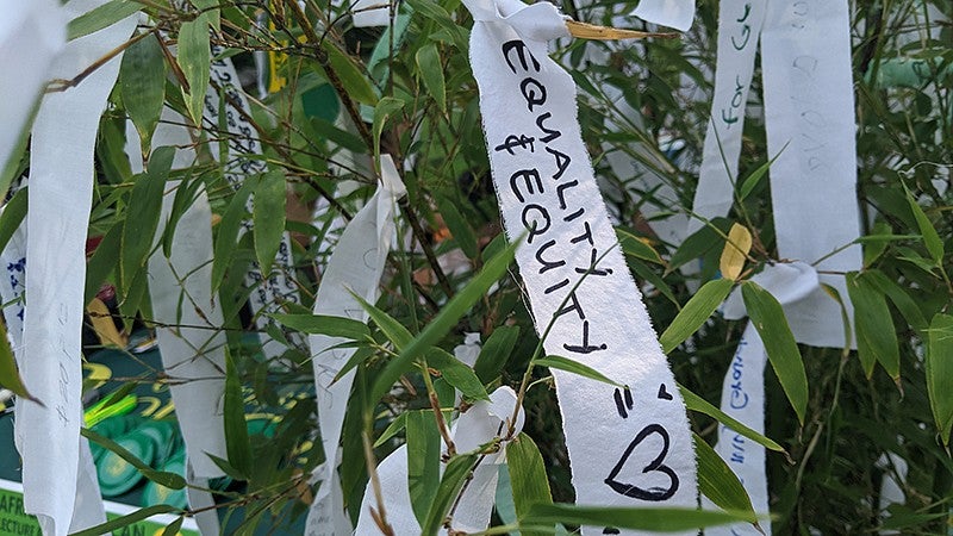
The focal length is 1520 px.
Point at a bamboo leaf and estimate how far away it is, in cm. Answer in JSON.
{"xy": [778, 344], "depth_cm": 75.0}
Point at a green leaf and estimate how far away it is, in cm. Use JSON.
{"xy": [442, 321], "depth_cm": 54.8}
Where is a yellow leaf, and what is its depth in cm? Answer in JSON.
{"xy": [735, 251], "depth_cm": 82.1}
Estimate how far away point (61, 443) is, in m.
0.676
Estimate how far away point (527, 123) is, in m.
0.705
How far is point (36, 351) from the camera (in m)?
0.680
